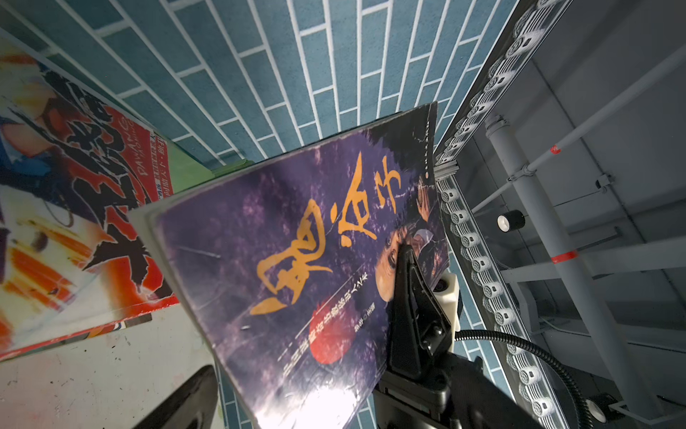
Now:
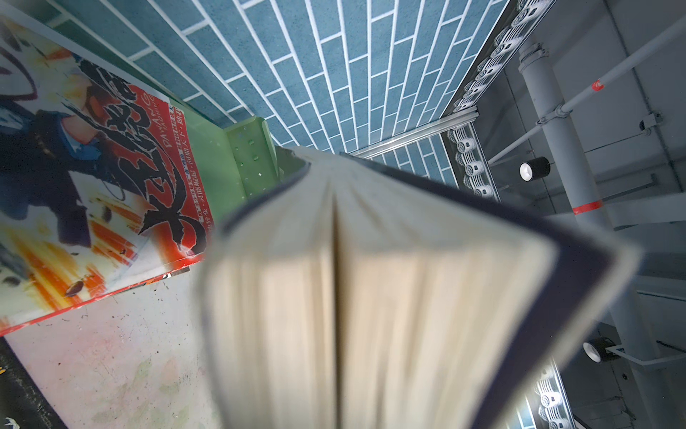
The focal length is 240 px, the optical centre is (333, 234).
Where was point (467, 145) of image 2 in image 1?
[451, 195]
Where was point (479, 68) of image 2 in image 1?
[457, 126]
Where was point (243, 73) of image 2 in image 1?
[236, 117]
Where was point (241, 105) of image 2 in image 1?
[232, 148]
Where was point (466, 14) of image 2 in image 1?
[445, 77]
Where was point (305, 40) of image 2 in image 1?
[298, 90]
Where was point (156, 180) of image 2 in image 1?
[120, 207]
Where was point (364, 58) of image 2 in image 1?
[354, 110]
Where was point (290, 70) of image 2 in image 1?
[283, 117]
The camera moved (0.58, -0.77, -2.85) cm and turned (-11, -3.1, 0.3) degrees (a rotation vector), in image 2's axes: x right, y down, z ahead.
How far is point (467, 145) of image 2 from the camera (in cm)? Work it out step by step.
Match in image 1: (451, 195)
Lens distortion: small
With the camera's turn undone = (451, 195) rotated by (11, 3.1, -0.3) degrees = (474, 143)
Parallax in x = 474 − 467 = 7 px, too small to triangulate
Depth by eye ≈ 80.9 cm
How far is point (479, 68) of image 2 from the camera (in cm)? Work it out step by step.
Match in image 1: (457, 126)
Lens distortion: small, but non-square pixels can throw off triangulation
Depth by eye ≈ 57.8 cm
